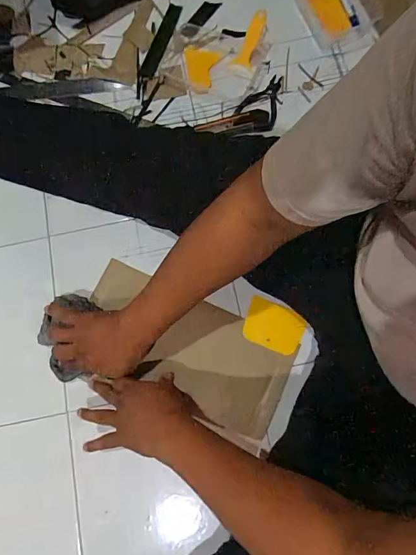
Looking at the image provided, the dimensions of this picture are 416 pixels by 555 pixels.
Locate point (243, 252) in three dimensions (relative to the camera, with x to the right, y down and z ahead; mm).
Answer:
(40, -28, 420)

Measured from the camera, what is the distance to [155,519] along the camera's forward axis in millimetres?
538

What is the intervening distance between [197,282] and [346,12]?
631 millimetres

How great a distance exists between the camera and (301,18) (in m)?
0.712

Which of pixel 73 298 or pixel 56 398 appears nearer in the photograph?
pixel 73 298

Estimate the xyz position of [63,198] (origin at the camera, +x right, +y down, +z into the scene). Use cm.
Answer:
(-25.4, -13.9, 65.0)

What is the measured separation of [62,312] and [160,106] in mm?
417

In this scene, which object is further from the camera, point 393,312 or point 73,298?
point 73,298

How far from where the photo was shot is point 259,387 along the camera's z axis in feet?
1.911

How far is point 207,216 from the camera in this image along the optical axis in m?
0.420

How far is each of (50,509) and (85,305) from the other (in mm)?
326

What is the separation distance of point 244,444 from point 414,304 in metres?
0.339

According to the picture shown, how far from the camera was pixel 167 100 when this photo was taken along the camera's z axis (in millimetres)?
688

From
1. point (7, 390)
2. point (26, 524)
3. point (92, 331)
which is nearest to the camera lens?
point (92, 331)

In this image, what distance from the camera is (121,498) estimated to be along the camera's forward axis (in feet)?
1.786

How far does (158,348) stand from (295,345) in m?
0.214

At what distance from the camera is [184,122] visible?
0.689 metres

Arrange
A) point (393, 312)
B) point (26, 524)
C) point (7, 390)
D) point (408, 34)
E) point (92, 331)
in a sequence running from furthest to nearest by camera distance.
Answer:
point (7, 390) → point (26, 524) → point (92, 331) → point (393, 312) → point (408, 34)

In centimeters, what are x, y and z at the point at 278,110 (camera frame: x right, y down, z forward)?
(12.8, -30.0, 67.5)

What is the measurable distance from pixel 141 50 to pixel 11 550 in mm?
883

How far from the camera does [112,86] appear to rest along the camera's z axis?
2.285 feet

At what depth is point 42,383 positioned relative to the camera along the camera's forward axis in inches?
26.18

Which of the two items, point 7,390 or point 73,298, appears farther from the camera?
point 7,390
